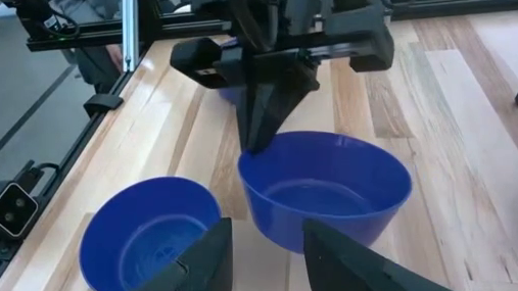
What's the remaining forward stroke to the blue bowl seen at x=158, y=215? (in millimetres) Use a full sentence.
The approach depth from the fingertips to the blue bowl seen at x=158, y=215 is about 194 mm.
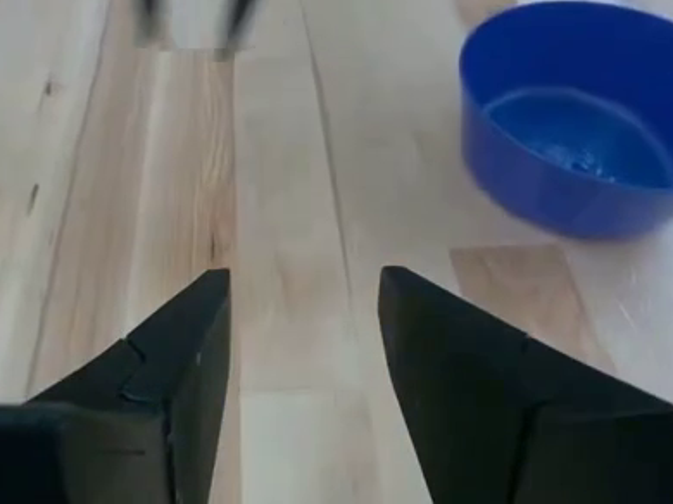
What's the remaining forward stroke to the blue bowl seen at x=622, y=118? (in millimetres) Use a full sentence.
The approach depth from the fingertips to the blue bowl seen at x=622, y=118 is about 182 mm.
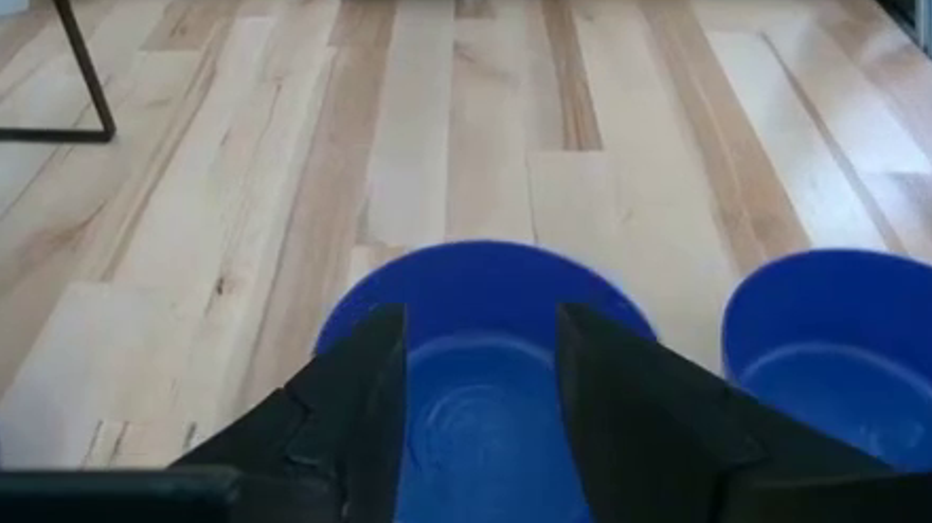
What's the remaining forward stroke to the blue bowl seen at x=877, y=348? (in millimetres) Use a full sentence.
The approach depth from the fingertips to the blue bowl seen at x=877, y=348 is about 144 mm.
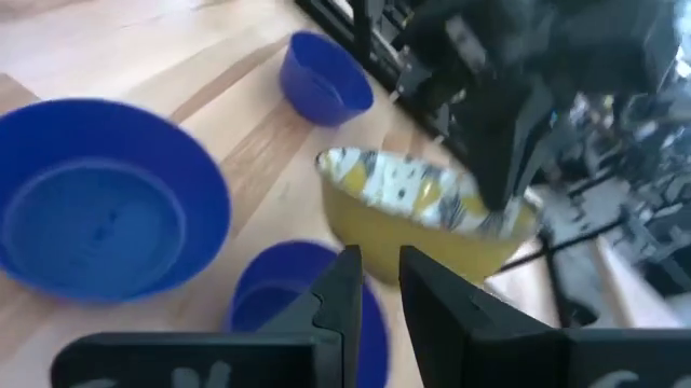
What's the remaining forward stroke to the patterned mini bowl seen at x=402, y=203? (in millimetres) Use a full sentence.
The approach depth from the fingertips to the patterned mini bowl seen at x=402, y=203 is about 128 mm.
